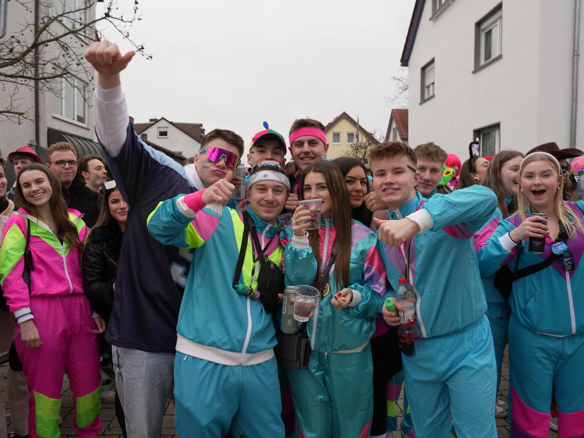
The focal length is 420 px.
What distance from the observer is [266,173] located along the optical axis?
104 inches

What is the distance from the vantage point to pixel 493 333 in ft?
10.7

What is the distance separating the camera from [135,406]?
2410 millimetres

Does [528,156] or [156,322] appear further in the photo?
[528,156]

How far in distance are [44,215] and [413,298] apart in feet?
9.07

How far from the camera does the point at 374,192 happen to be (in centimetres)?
261

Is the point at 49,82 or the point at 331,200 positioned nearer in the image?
the point at 331,200

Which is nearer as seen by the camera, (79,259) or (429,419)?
(429,419)

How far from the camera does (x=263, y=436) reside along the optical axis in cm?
227

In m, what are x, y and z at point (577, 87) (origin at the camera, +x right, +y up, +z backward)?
(5.97, 2.76, -8.84)

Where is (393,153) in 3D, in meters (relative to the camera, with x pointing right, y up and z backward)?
(0.59, 0.38, -2.43)

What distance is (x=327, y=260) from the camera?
262 centimetres

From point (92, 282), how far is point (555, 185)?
3.35 meters

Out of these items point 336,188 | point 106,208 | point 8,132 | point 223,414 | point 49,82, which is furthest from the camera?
point 8,132

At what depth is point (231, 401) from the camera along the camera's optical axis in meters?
2.23

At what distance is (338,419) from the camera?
2464mm

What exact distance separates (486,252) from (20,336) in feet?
10.8

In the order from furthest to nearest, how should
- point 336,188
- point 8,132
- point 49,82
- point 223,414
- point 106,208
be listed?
point 8,132 → point 49,82 → point 106,208 → point 336,188 → point 223,414

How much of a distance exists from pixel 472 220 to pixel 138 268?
1.86 m

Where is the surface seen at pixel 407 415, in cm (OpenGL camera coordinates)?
(92, -157, -337)

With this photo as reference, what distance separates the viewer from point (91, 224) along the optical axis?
14.1 ft

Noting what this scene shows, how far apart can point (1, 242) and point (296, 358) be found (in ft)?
9.07

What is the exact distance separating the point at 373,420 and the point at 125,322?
1813mm
